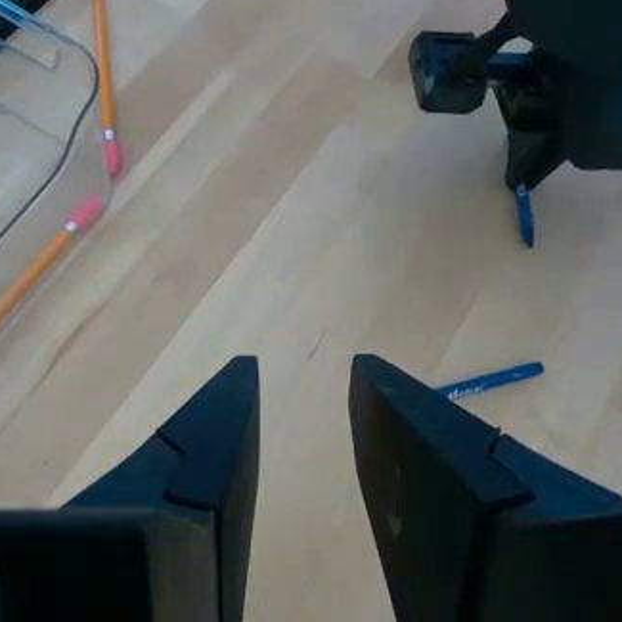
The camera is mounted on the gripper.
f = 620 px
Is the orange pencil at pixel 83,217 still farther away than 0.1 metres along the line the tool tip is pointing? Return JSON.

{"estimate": true}

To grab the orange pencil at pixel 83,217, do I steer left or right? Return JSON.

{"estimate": "left"}

